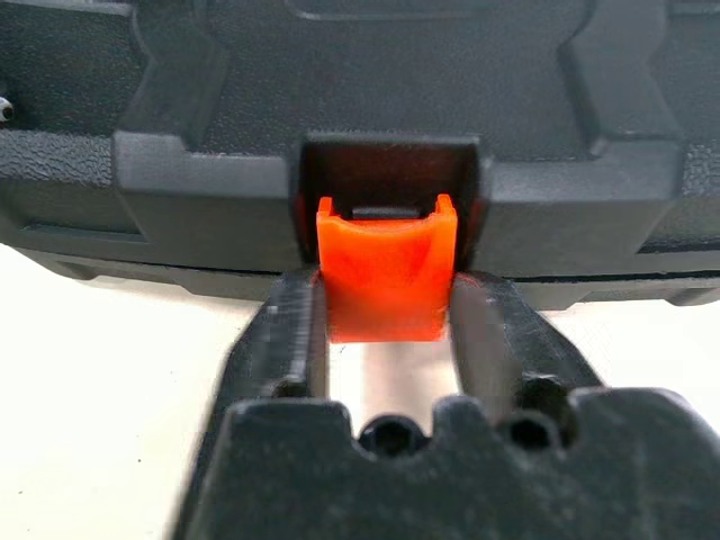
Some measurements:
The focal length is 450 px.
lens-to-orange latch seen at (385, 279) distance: 100 mm
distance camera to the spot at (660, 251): 98 mm
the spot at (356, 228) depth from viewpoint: 95 mm
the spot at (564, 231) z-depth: 91 mm
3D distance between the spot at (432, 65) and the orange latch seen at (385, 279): 50 mm
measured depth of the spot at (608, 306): 132 mm
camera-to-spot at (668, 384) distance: 119 mm
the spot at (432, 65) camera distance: 101 mm
